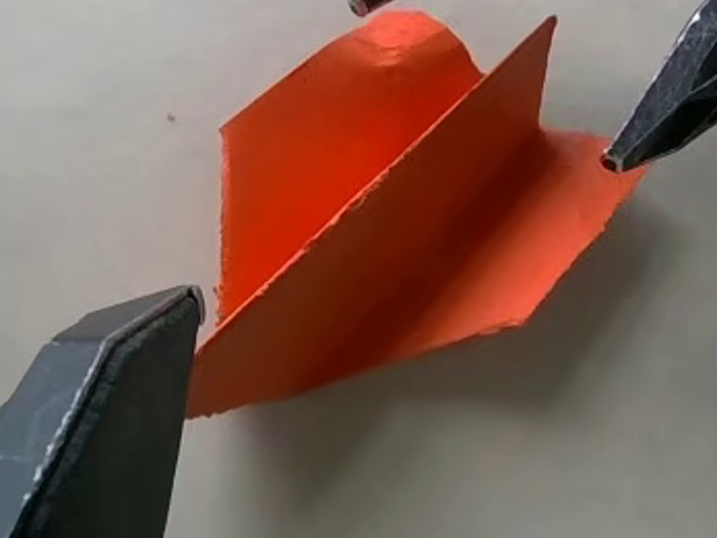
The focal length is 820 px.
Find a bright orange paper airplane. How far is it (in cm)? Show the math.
Location: (406, 212)
Endpoints: (336, 42), (431, 349)
Apparent size = sqrt((431 - 336)^2 + (349 - 42)^2) = 321 px
Actual size: about 7.4 cm
Depth = focal length * actual size / apparent size = 820 * 7.4 / 321 = 18.9 cm
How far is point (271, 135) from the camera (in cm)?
18.3
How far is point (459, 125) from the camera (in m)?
0.175
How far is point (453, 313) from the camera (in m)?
0.182
